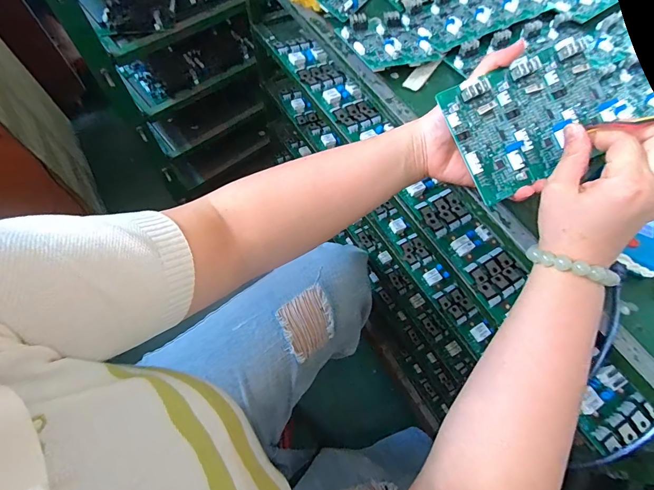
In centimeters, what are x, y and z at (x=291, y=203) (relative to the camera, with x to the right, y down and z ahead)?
(-3.1, -3.7, 31.7)

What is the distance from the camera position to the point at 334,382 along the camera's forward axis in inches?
42.53

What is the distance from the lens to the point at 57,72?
1350mm

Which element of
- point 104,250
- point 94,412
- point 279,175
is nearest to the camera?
point 94,412

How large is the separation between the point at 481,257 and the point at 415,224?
0.306 feet

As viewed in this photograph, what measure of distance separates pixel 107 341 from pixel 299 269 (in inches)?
10.08

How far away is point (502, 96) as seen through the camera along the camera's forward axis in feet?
1.008

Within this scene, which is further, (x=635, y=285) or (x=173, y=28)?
(x=173, y=28)

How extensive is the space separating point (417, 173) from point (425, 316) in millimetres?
379

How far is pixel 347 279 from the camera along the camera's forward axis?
18.00 inches

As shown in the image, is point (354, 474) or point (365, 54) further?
point (354, 474)

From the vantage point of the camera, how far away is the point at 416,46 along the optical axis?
1.451ft

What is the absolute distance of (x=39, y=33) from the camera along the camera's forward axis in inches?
47.44

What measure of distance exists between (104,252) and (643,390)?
16.18 inches

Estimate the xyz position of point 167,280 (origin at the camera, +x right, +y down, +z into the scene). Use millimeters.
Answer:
(-112, 25, 250)

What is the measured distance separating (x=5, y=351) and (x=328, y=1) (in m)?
0.509

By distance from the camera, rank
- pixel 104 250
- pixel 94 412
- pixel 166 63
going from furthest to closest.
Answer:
pixel 166 63 > pixel 104 250 > pixel 94 412

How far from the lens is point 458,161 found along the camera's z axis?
0.342 m

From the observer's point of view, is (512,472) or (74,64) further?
(74,64)

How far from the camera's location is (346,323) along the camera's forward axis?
47.7 cm

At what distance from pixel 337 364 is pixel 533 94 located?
933 mm

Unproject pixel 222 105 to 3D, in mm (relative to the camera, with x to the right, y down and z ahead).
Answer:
(-270, -364, 924)

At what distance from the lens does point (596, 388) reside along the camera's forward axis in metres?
0.386
